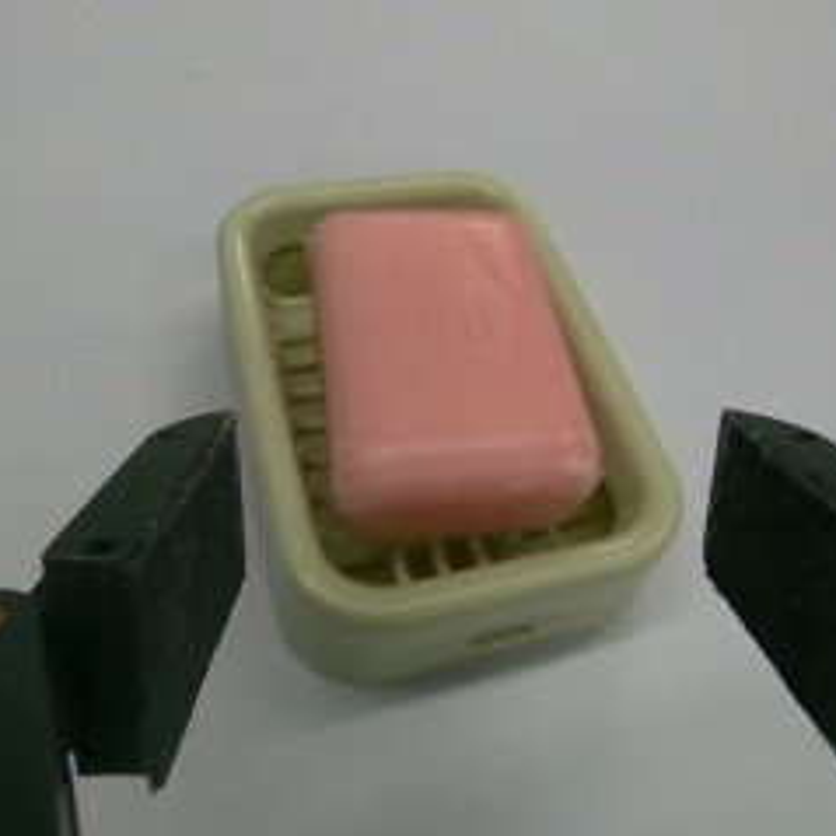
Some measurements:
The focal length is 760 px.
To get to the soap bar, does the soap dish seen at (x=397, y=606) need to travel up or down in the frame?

up

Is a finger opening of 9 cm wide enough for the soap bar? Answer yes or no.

Yes.

